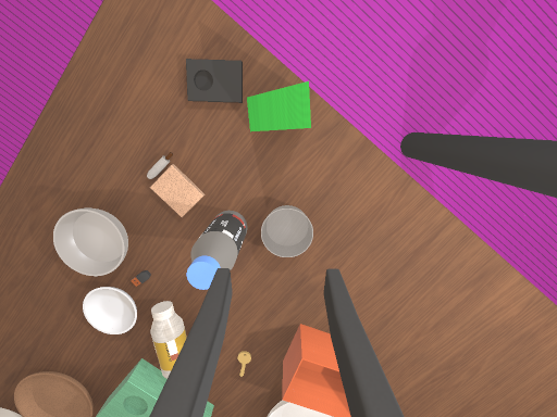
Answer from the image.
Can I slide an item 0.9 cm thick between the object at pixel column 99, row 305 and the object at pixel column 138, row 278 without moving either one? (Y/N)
Y

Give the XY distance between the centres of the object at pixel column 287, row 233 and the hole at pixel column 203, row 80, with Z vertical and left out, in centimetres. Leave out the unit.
21.5

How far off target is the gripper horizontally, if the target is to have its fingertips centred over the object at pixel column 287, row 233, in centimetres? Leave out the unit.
9.0

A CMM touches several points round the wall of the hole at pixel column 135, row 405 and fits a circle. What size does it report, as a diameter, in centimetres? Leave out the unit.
3.8

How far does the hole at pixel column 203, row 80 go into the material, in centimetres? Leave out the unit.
0.7

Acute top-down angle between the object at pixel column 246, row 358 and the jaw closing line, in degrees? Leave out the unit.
89

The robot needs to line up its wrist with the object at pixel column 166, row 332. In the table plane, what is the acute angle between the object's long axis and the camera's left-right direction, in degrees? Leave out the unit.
83

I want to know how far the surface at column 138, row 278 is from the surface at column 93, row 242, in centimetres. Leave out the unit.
8.2

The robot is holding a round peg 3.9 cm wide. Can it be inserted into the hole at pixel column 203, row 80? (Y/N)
N

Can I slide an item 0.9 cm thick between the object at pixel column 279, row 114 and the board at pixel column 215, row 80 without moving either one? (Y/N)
N

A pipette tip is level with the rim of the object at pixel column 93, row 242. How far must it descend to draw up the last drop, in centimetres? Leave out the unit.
2.4

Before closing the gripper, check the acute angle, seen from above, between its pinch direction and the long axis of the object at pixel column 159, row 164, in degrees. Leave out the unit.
43

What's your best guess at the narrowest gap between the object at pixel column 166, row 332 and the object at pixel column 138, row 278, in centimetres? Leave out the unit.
3.7

